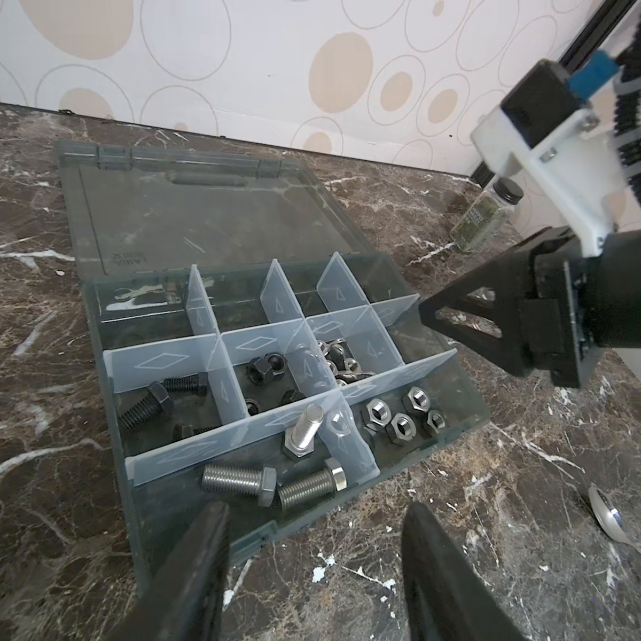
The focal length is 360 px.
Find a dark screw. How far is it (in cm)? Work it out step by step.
Location: (192, 383)
Endpoints: (163, 384), (207, 384)
Size in pixels = 207 - 163 = 44 px
Physical size: about 3.3 cm
Depth = focal length * physical size / size in pixels = 360 * 3.3 / 44 = 27.0 cm
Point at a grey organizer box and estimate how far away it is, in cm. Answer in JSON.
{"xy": [174, 217], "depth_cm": 38.4}
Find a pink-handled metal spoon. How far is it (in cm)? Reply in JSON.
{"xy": [608, 517], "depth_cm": 36.3}
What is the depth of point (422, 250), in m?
0.534
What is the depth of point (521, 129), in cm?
18.3
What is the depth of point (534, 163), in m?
0.183
